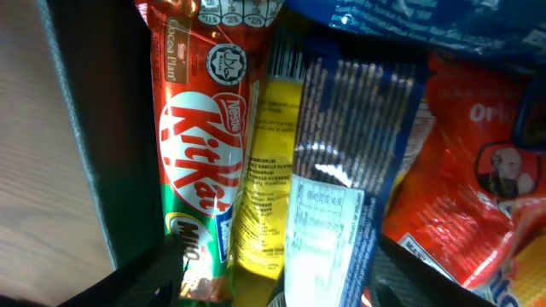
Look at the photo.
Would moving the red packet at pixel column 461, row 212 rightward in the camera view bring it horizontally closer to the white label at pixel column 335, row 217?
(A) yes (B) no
(B)
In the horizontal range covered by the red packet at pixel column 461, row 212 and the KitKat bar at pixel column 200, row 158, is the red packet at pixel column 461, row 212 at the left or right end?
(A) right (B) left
(A)
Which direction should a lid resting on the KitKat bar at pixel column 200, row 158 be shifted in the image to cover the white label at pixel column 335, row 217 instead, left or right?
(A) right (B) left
(A)
